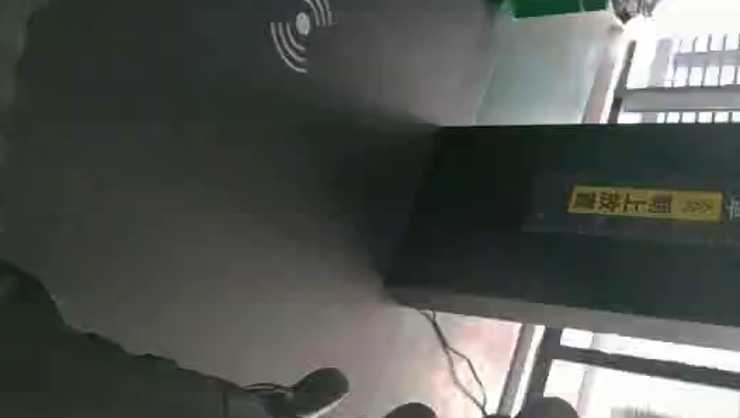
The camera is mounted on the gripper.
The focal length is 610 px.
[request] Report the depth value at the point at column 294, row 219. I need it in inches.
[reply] 12.9 in
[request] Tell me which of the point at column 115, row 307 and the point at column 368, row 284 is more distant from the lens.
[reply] the point at column 368, row 284
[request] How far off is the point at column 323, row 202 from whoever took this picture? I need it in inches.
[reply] 13.6 in
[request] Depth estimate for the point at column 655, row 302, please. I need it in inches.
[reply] 12.4 in
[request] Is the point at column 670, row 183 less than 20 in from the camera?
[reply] yes
